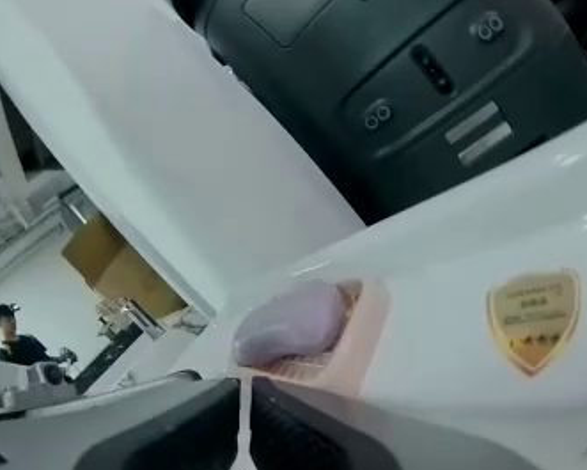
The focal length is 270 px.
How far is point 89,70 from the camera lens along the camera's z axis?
0.273m

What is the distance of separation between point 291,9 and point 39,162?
3066 mm

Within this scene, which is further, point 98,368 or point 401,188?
point 98,368

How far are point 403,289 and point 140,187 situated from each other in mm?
341

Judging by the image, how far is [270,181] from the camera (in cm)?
39.5

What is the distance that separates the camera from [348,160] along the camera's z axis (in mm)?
509

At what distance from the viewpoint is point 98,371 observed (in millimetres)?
948

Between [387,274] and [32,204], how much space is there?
3743mm

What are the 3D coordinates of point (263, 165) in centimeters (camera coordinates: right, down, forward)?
(-4.4, -10.5, 39.8)

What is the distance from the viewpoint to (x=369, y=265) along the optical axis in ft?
0.580

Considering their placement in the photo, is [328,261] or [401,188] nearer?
[328,261]

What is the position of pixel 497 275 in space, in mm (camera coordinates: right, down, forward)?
(91, 17, 106)

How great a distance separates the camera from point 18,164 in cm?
169.4

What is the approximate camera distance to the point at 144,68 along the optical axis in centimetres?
33.0

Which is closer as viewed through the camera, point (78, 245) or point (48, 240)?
point (78, 245)

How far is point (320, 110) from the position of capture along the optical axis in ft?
1.564

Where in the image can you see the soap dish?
(355, 353)

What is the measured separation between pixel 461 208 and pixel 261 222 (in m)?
0.256
